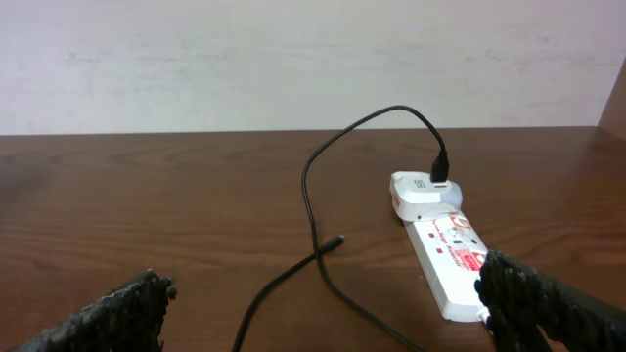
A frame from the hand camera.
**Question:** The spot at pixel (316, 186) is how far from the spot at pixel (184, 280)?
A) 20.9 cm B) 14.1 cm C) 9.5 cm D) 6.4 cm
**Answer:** A) 20.9 cm

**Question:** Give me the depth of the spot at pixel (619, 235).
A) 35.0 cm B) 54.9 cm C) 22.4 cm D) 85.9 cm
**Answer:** A) 35.0 cm

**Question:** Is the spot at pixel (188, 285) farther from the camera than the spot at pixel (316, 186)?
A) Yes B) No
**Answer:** B) No

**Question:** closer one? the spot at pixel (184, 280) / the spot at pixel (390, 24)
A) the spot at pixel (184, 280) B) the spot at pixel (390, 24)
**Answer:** A) the spot at pixel (184, 280)

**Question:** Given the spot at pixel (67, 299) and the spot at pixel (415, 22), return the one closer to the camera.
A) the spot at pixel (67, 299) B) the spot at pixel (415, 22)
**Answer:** A) the spot at pixel (67, 299)

